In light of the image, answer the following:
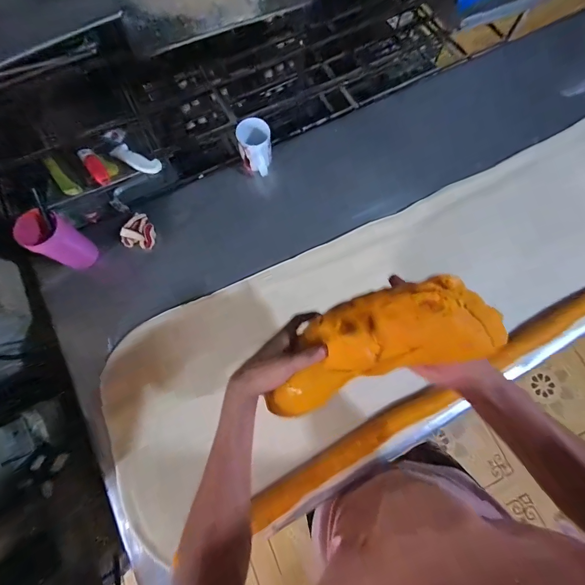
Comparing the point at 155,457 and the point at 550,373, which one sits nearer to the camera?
the point at 155,457

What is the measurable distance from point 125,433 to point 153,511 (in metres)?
0.155

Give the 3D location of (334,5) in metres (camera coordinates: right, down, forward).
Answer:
(0.121, -0.819, 0.849)

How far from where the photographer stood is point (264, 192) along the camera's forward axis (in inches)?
33.22

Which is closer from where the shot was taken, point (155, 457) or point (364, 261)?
point (155, 457)

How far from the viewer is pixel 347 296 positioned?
88.5 centimetres

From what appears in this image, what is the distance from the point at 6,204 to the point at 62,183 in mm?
165

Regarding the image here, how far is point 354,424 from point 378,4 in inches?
48.21

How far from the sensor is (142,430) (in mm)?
608

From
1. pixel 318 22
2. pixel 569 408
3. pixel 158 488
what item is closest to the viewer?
pixel 158 488

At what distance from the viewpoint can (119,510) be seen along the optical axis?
586 millimetres

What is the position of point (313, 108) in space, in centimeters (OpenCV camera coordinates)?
(7.3, -64.0, 103.7)

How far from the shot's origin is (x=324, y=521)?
0.552 meters

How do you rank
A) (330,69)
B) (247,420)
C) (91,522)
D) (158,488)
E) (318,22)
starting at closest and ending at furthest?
(247,420) → (158,488) → (91,522) → (318,22) → (330,69)

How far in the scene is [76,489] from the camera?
68.2cm

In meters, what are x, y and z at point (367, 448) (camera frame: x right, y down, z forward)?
(0.160, 0.333, 0.634)

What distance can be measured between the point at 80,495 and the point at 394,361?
0.784 m

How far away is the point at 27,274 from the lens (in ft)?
2.628

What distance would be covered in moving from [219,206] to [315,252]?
30.5 cm

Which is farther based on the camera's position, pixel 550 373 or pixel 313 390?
pixel 550 373

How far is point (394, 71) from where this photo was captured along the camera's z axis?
119.1cm

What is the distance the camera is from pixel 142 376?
630mm

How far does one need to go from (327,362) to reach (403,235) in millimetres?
815
